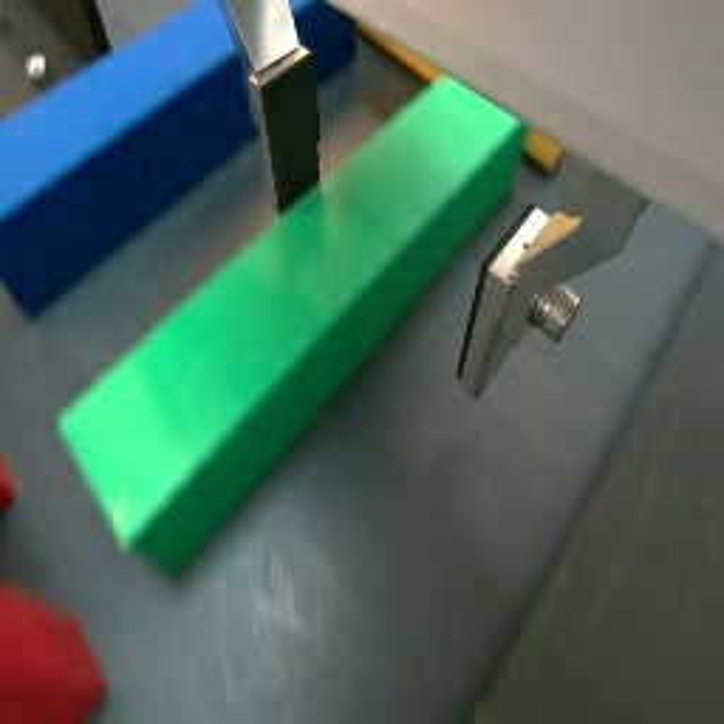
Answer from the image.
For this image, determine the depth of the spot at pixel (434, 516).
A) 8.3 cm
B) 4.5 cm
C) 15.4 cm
C) 15.4 cm
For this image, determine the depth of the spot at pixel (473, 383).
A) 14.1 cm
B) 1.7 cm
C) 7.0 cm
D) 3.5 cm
A) 14.1 cm
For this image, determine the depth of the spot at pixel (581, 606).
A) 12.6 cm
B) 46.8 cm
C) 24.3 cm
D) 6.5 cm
A) 12.6 cm
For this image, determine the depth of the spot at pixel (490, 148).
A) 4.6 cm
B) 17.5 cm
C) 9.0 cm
B) 17.5 cm
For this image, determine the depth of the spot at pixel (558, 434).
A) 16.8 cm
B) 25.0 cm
A) 16.8 cm
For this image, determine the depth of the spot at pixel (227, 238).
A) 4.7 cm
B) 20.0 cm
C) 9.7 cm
B) 20.0 cm
